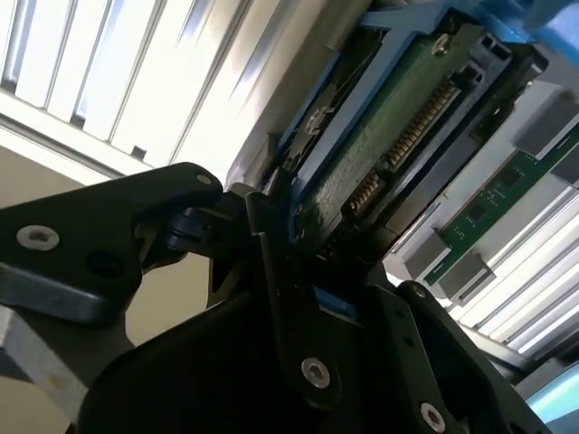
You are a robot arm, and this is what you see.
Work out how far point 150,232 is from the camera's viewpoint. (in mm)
95 millimetres
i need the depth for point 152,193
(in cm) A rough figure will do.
9 centimetres
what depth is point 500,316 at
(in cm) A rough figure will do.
31 centimetres
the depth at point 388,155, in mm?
103 millimetres
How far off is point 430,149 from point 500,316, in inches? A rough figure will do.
11 inches
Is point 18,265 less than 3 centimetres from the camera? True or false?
False
